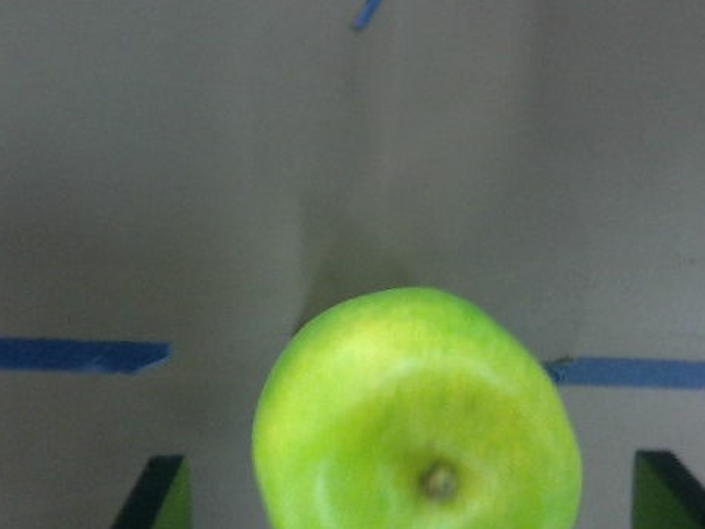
Could you tell me how far to the left or right the green apple at column 416, row 456 is from the fingers? No need to be exact.
right by 3 millimetres
Given the gripper's current pointing direction, how far ahead of the fingertips is the green apple at column 416, row 456? No need to be exact.
10 millimetres
